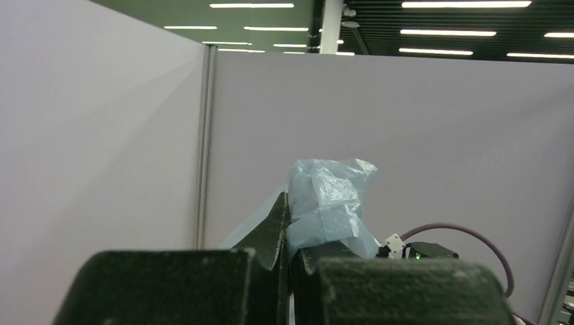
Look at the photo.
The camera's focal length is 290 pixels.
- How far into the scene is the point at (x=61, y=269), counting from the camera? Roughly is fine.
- 0.62 metres
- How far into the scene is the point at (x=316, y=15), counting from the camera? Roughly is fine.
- 2.76 metres
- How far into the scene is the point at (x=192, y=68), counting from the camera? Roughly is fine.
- 0.91 metres
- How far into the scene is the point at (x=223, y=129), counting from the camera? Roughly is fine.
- 0.98 metres
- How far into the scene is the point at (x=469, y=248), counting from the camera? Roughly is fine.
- 0.78 metres
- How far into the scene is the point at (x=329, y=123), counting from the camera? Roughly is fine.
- 0.86 metres
